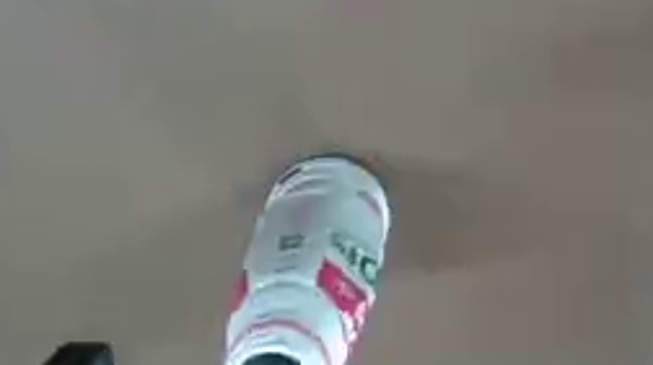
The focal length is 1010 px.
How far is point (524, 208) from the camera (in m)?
0.561
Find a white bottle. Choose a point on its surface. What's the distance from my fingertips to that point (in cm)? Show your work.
Where the fingertips would meet: at (417, 361), depth ~ 15.6 cm
White bottle: at (314, 265), depth ~ 42.0 cm
Forward = object depth - fingertip depth = 42.0 - 15.6 = 26.4 cm
Right of the fingertips ~ -5.7 cm
Down from the fingertips ~ 4.6 cm
Distance = sqrt(forward**2 + right**2 + down**2) = sqrt(26.4**2 + (-5.7)**2 + 4.6**2) = 27.4 cm
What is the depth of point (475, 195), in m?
0.559
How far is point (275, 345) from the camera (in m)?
0.368
